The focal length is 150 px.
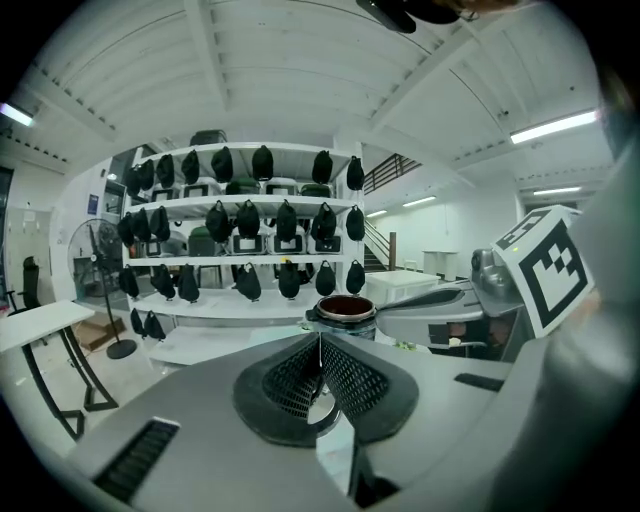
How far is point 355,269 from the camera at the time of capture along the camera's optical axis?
3.603ft

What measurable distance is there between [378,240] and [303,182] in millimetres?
3839

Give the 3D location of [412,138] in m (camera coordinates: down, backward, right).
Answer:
(-1.986, -1.866, 1.564)

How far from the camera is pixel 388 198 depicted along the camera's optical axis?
492.7cm

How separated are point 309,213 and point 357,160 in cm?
66.5

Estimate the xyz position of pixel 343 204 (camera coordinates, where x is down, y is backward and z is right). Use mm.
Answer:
(-404, -1090, 192)

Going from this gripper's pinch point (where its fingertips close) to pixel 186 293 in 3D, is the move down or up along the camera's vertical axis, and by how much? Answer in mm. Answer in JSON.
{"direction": "down", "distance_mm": 179}

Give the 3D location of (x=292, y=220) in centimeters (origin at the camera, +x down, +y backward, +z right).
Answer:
(-23.9, -93.1, -16.1)

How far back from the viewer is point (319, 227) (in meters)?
1.006

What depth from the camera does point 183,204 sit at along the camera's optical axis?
0.819 m

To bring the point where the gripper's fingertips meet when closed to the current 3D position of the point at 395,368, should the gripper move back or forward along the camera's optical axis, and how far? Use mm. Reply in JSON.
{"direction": "back", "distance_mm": 59}

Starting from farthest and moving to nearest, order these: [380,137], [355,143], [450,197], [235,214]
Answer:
[450,197], [380,137], [235,214], [355,143]

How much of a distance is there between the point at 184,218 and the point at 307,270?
1575 mm

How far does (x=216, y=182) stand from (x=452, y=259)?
187.22 inches

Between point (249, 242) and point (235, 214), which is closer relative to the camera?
point (249, 242)

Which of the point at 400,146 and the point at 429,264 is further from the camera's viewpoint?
the point at 429,264

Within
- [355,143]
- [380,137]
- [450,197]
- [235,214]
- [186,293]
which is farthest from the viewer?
[450,197]

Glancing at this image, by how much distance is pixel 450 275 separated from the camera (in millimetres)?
3115

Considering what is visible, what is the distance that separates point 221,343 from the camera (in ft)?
3.997

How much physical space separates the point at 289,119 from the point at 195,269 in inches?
94.72

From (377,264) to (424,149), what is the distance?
3.293m

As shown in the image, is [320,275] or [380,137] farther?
[380,137]

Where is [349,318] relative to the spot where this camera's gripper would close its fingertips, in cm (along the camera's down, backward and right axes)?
(14.2, -35.3, 9.4)

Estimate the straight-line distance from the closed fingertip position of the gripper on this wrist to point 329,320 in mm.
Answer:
405

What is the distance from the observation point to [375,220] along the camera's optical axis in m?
6.033

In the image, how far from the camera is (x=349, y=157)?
108.7cm

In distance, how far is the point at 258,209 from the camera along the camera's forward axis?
122.2cm
